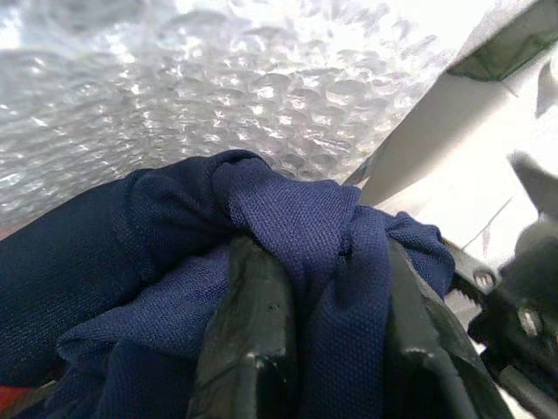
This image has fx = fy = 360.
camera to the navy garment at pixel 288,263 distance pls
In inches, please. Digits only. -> 3
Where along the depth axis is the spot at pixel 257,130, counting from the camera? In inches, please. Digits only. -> 5
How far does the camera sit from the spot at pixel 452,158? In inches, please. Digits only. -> 17
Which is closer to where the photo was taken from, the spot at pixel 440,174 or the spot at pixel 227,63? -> spot at pixel 227,63
